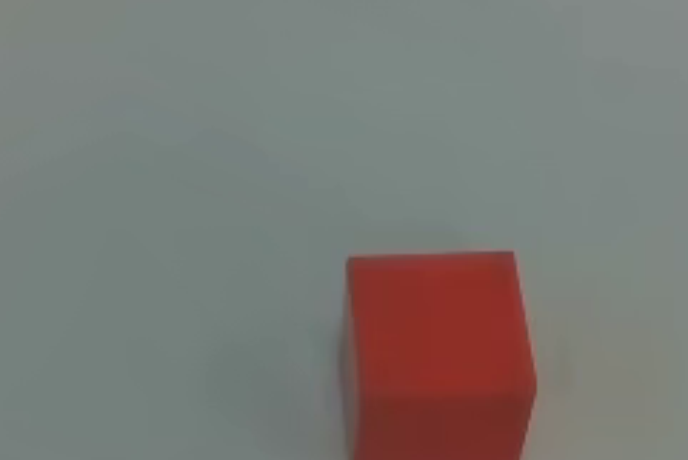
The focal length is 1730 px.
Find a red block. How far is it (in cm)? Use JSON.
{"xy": [438, 364], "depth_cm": 38.6}
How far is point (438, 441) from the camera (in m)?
0.399
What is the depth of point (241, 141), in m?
0.482
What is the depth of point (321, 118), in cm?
48.8
